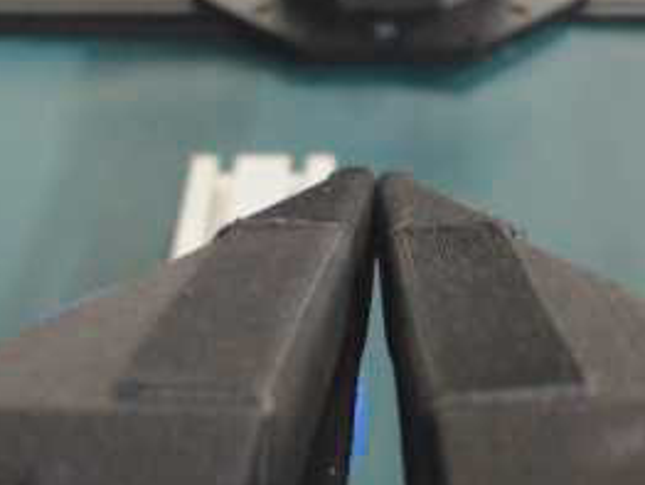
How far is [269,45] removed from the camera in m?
0.801

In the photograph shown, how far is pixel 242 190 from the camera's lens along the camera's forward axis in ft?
2.289

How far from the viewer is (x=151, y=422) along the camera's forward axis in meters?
0.094

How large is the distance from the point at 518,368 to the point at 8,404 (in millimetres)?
31

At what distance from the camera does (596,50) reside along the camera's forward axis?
0.799 metres

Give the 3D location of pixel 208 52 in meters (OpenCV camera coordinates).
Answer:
(-0.059, -0.097, 0.805)

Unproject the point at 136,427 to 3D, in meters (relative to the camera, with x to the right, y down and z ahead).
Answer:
(-0.011, 0.011, 0.093)

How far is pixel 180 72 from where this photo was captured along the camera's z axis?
2.585ft

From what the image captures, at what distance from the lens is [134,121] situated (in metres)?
0.749

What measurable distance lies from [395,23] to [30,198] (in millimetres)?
213

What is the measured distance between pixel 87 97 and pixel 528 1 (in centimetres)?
23.4

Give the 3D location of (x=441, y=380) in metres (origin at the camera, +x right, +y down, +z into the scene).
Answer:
(0.007, 0.009, 0.099)

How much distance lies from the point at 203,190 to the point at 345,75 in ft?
0.402

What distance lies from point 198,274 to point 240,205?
1.847 feet

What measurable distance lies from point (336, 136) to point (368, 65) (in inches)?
2.59

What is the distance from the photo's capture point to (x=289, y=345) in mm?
112

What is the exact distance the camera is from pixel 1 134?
0.743m

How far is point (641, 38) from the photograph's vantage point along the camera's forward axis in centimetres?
80.8
